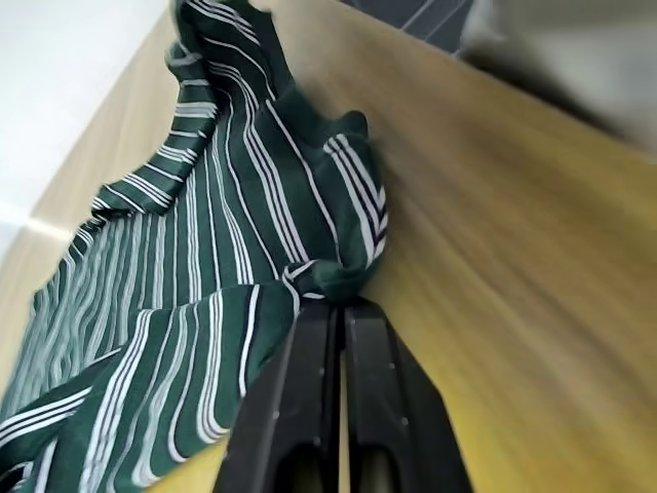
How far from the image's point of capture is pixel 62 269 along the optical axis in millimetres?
357

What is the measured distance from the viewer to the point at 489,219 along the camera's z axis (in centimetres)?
12.3

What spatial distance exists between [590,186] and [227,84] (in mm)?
258

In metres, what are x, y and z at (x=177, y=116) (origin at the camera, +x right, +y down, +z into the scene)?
(-0.143, -0.137, 0.283)

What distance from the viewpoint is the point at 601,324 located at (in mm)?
96

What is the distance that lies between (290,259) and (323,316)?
0.251ft

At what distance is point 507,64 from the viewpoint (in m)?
0.140

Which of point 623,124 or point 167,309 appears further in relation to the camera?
point 167,309

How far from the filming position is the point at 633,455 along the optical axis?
0.083m

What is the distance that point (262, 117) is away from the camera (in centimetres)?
21.8

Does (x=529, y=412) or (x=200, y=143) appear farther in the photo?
(x=200, y=143)

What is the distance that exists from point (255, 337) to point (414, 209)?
0.092 meters

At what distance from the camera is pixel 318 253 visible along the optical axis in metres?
0.138

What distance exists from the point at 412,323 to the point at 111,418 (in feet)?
0.603

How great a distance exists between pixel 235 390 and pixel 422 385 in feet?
0.320

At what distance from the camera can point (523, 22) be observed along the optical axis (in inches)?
5.17

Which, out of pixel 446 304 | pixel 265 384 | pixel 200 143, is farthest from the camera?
pixel 200 143

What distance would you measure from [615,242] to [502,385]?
0.194ft

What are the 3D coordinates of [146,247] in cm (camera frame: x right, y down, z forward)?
(-16.1, -1.7, 26.6)

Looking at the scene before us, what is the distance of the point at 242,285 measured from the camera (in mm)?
160

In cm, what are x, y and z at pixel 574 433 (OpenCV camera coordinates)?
(7.0, 4.9, 9.1)

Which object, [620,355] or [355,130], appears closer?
[620,355]

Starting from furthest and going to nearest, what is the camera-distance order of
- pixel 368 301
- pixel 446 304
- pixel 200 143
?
1. pixel 200 143
2. pixel 446 304
3. pixel 368 301
